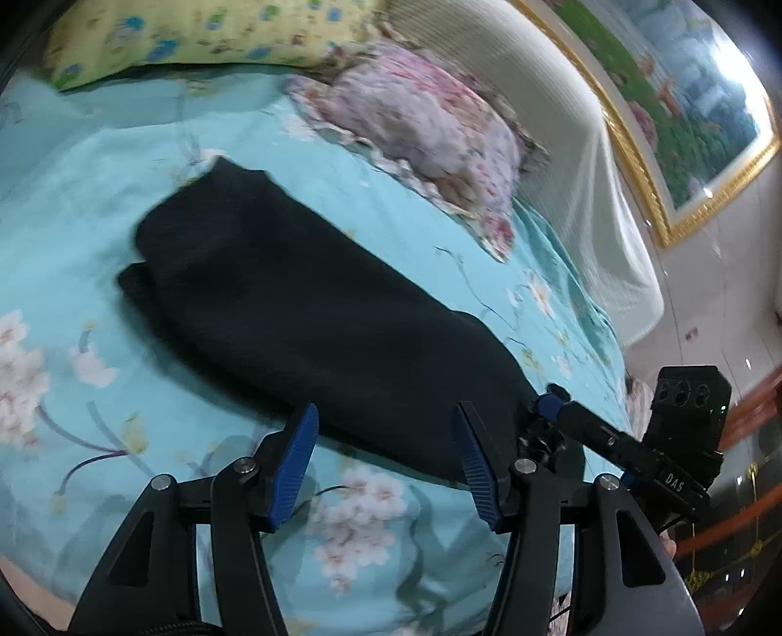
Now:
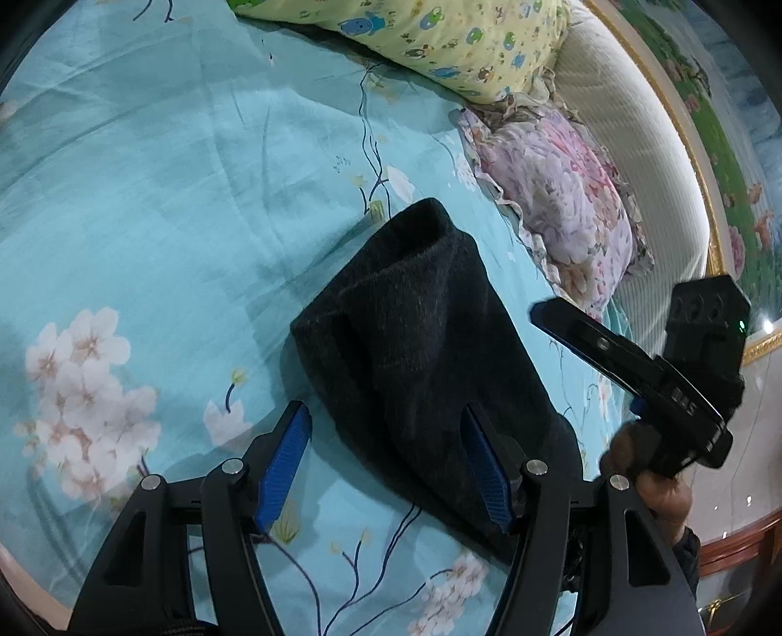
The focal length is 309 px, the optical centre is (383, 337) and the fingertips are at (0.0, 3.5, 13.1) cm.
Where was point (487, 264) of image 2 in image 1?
[325, 197]
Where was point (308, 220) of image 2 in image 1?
[132, 213]
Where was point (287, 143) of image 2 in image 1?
[108, 167]
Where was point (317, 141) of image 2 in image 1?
[135, 156]
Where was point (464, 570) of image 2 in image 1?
[363, 485]
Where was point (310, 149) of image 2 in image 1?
[128, 164]
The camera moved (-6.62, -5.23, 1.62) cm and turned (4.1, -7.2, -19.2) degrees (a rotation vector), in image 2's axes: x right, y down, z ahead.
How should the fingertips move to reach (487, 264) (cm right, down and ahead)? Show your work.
In image 1: (325, 197)
Lens distortion: too large to triangulate
Estimated depth ≈ 26.5 cm
Right of the camera ≈ 9.5 cm
Down from the camera ≈ -6.7 cm
From the fingertips = (right, down, depth) - fingertips = (9.5, -6.7, 26.5) - (0.0, 3.5, 13.1) = (9.5, -10.2, 13.4) cm
Would closing now pinch that exact spot? no
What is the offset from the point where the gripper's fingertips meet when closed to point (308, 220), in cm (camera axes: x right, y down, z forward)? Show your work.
In image 1: (132, 213)
Lens distortion: too large to triangulate
Estimated depth ≈ 12.9 cm
Right of the camera ≈ -3.4 cm
Down from the camera ≈ -5.3 cm
From the fingertips = (right, down, depth) - fingertips = (-3.4, -5.3, 12.9) - (0.0, 3.5, 13.1) = (-3.4, -8.8, -0.2) cm
Would closing now pinch that exact spot? no
